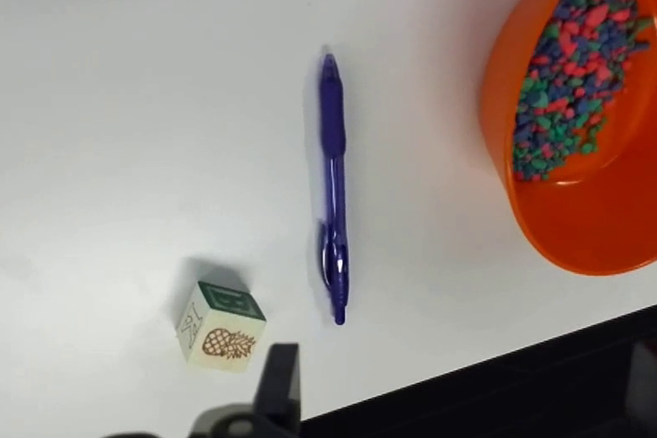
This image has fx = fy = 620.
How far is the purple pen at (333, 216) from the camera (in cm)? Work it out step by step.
Actual size ≈ 13.8 cm
Opposite edges: (333, 56), (334, 320)
Apparent size = √((334 - 333)² + (320 - 56)²) = 264 px
Distance = focal length · actual size / apparent size = 620 · 13.8 / 264 = 32.4 cm
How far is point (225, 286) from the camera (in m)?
0.313
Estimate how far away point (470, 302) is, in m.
0.386
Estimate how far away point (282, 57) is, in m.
0.276
